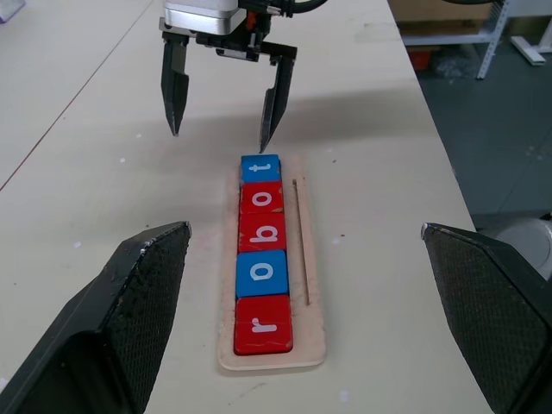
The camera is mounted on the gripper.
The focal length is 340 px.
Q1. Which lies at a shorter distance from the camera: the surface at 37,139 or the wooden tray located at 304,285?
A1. The wooden tray located at 304,285 is nearer the lens.

